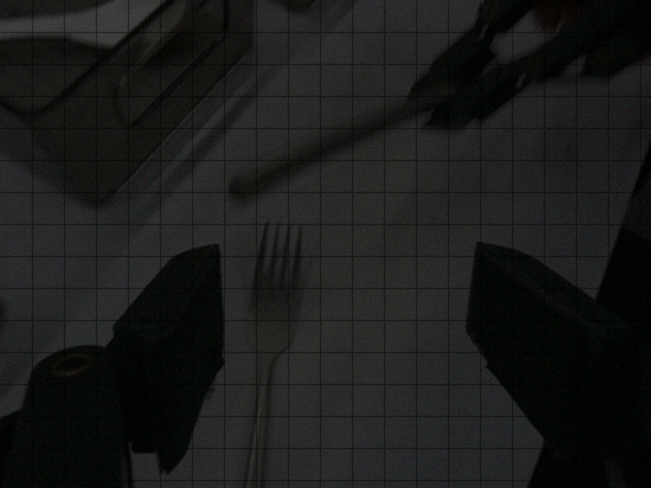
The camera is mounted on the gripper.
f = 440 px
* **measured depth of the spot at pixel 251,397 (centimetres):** 20.1
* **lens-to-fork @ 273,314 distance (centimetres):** 21.7
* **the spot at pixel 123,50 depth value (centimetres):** 17.3
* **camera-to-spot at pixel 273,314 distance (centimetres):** 21.7
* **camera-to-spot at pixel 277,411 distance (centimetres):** 20.1
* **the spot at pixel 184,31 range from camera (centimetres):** 27.5
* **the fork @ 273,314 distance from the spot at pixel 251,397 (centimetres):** 4.0
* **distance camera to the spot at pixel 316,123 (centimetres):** 26.6
